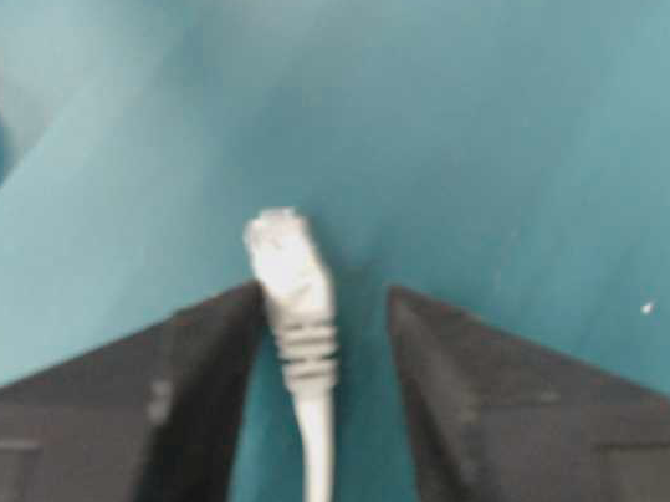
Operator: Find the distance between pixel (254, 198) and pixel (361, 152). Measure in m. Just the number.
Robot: 0.027
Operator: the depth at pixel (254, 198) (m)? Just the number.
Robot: 0.181
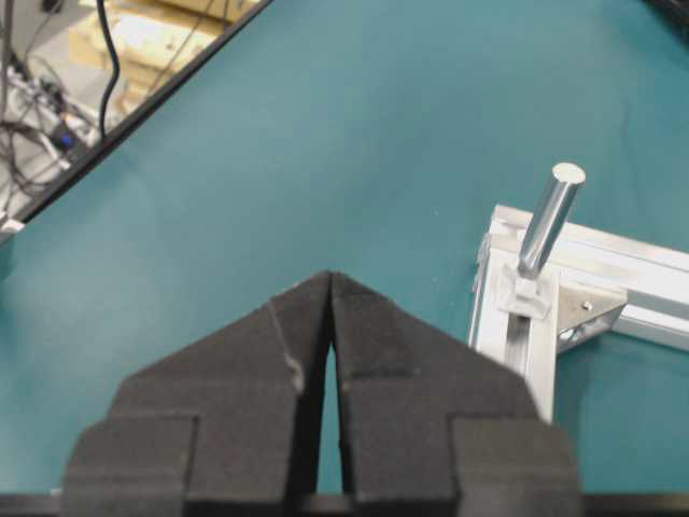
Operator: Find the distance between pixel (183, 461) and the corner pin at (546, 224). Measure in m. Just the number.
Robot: 0.212
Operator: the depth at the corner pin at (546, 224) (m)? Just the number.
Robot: 0.259
